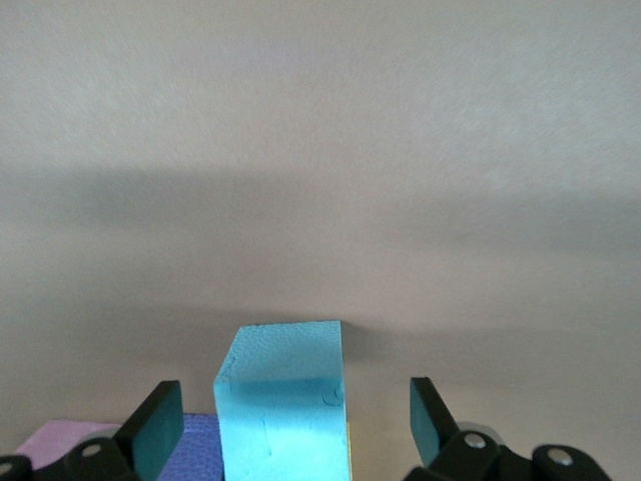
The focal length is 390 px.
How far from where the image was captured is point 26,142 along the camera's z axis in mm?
212

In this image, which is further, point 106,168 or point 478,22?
point 106,168

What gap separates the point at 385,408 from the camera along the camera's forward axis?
0.237 m

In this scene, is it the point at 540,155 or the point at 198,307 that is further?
the point at 198,307

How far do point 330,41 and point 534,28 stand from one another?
10.2cm

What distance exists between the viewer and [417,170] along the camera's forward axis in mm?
207

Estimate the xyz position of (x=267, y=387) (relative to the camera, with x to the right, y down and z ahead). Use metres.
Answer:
(-0.024, 0.064, 0.170)

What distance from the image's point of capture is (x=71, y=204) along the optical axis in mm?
219

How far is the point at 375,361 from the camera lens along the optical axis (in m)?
0.231

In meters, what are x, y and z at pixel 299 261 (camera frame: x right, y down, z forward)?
(-0.013, 0.011, 0.219)

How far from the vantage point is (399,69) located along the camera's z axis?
0.648 feet

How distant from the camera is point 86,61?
20.2cm

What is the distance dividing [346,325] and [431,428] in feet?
0.356

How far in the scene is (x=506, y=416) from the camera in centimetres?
23.5

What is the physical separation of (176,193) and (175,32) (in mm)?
83

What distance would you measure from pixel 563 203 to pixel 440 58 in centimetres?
10.2

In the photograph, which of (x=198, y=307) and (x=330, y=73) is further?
(x=198, y=307)
